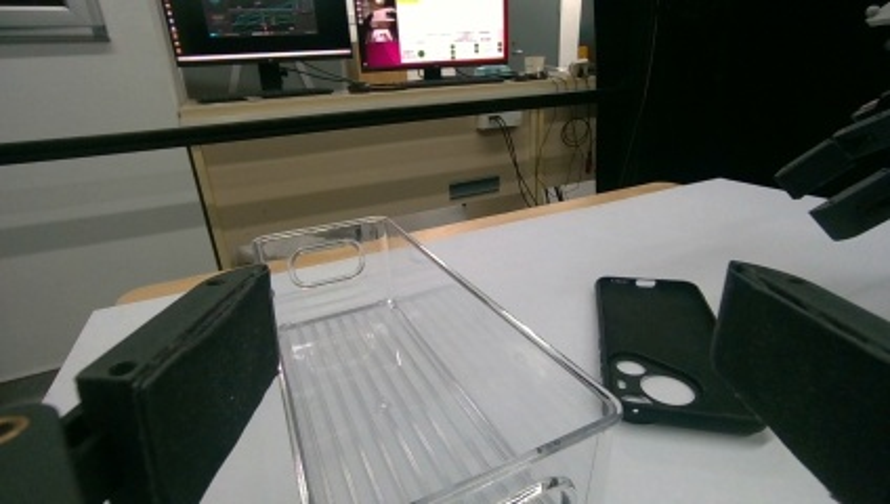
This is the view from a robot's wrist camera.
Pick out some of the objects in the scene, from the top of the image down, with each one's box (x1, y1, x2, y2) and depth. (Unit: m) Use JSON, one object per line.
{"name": "computer monitor", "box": [353, 0, 508, 80], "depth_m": 1.778}
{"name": "computer monitor", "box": [160, 0, 353, 90], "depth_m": 1.600}
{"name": "clear plastic bin", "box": [254, 218, 621, 504], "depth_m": 0.279}
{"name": "black phone case", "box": [596, 277, 764, 435], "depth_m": 0.315}

